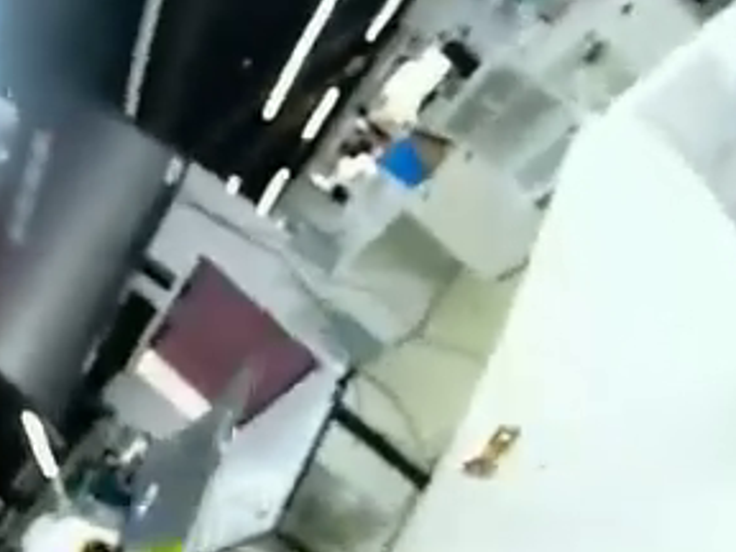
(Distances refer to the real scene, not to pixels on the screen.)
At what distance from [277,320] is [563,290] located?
0.366 meters

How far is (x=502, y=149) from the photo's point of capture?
6.669 ft

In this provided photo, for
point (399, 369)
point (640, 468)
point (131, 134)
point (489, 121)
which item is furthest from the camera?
point (399, 369)

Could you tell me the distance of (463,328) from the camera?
3.059 metres

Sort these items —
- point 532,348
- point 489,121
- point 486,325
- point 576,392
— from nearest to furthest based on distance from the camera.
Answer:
point 576,392
point 532,348
point 489,121
point 486,325

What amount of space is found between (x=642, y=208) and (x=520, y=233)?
2229mm

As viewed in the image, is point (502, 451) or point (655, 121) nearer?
point (502, 451)

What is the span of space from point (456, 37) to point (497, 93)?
3.934 meters

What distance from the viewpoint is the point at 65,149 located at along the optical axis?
0.574m

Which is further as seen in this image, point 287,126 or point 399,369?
point 287,126

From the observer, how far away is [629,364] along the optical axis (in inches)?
17.14

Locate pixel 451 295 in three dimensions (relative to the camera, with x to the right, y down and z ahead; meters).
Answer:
(0.573, 0.117, 3.722)

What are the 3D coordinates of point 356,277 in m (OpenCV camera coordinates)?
(-0.073, 0.009, 3.567)

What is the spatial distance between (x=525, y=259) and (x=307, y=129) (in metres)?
3.294

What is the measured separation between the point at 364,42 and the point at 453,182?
3570 mm

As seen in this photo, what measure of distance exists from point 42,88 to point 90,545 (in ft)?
1.764

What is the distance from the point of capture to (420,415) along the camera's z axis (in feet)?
8.781

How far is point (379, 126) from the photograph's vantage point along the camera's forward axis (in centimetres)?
536.7

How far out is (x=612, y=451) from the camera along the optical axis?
1.223 ft

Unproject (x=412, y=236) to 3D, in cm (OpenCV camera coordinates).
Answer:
(31.2, -27.7, 373.8)

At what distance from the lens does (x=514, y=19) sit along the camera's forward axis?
4918 mm

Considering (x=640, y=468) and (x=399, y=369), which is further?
(x=399, y=369)

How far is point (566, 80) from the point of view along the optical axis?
1.888m
